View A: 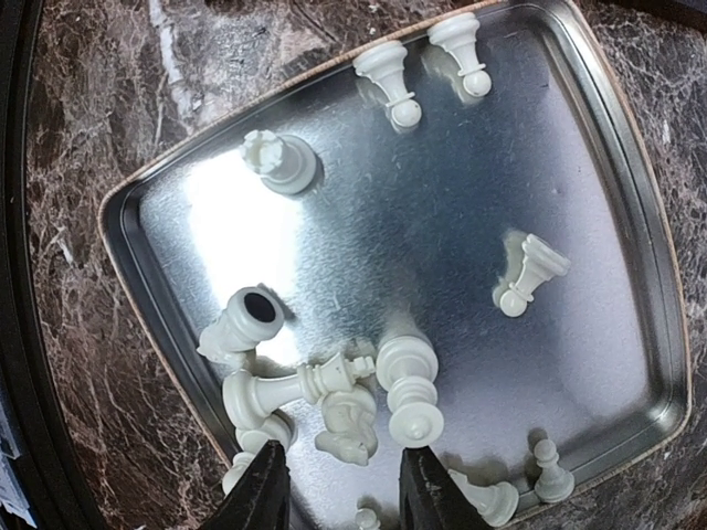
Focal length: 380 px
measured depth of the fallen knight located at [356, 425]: 4.0 inches
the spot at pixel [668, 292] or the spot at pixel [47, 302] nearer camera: the spot at pixel [668, 292]
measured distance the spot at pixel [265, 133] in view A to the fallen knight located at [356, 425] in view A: 3.2 inches
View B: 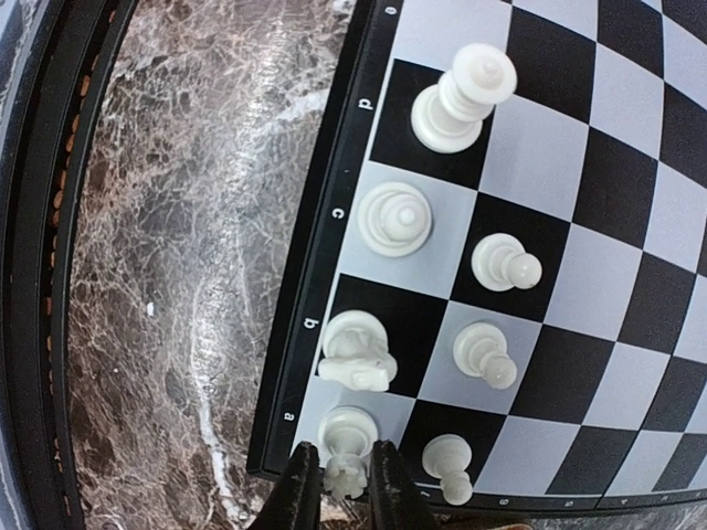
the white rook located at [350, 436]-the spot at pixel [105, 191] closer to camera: the white rook located at [350, 436]
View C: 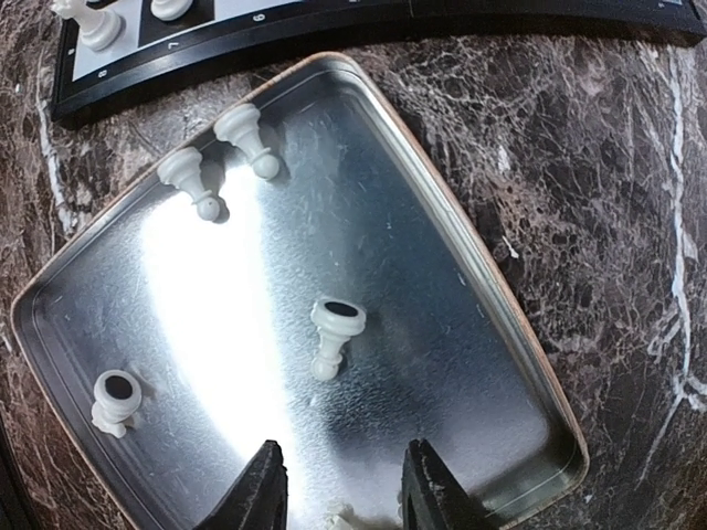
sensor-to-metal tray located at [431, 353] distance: 4.6 inches
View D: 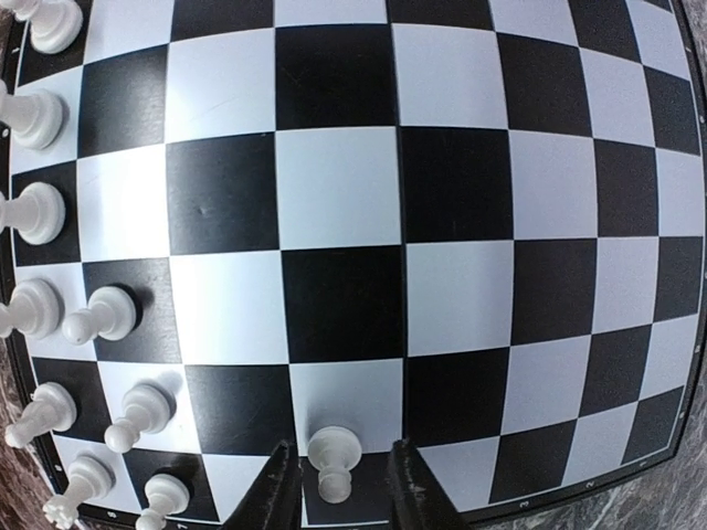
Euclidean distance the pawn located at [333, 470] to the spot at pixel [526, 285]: 2.9 inches
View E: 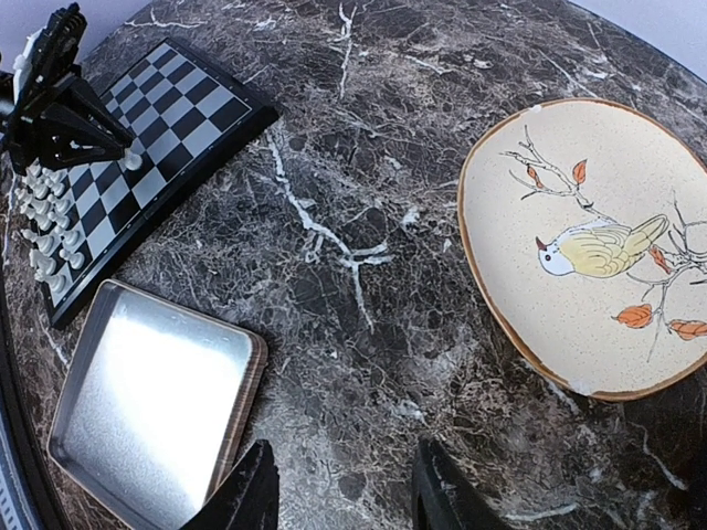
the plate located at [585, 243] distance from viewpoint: 7.8 inches
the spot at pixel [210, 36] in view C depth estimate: 4.2 inches
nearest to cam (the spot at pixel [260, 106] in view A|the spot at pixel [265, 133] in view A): the spot at pixel [265, 133] in view A
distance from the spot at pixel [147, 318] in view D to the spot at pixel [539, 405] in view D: 4.9 inches
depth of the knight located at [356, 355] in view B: 3.3 inches
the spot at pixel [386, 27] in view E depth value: 12.9 inches
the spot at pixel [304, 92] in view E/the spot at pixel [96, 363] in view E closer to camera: the spot at pixel [96, 363] in view E
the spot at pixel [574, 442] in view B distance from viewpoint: 4.2 inches
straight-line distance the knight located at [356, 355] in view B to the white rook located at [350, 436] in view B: 1.2 inches
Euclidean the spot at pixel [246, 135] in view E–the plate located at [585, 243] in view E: 10.6 inches
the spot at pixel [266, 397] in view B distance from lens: 4.3 inches
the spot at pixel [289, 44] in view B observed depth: 4.4 inches
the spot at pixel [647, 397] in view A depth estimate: 4.3 inches
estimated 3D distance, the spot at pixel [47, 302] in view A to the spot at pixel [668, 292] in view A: 9.5 inches
